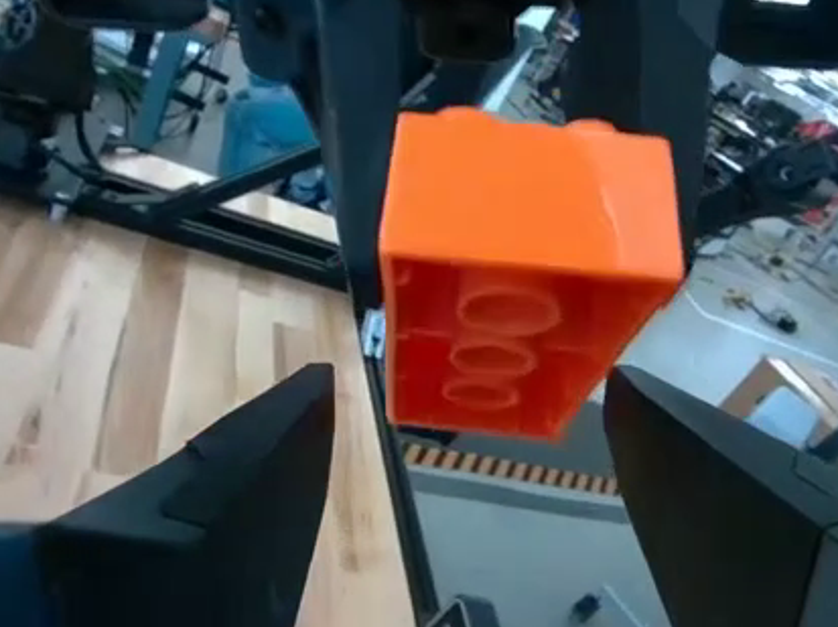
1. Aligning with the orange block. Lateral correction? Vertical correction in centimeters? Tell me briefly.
0.2cm right and 3.4cm up, then it's aligned.
